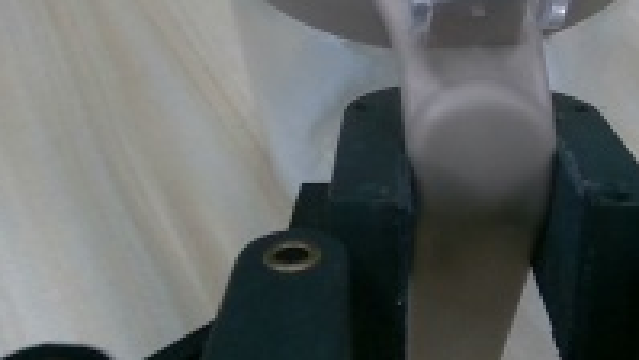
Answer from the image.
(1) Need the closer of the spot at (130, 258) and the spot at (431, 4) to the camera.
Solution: The spot at (431, 4), I think.
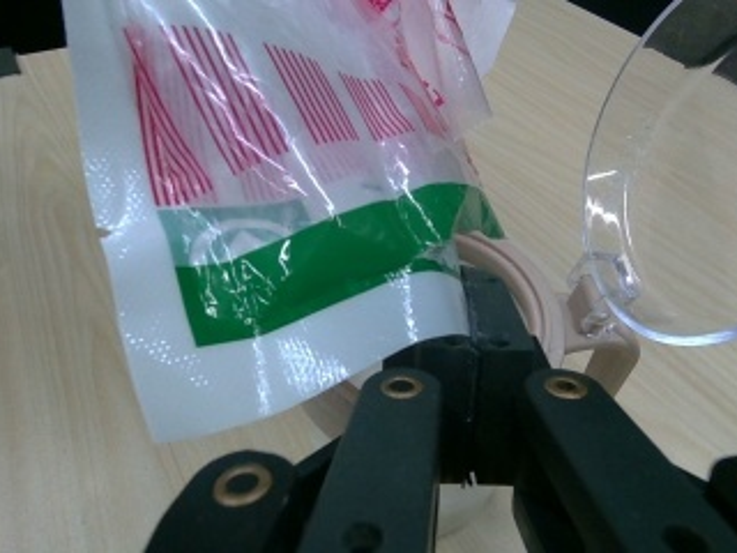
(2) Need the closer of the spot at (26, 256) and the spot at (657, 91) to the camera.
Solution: The spot at (657, 91), I think.
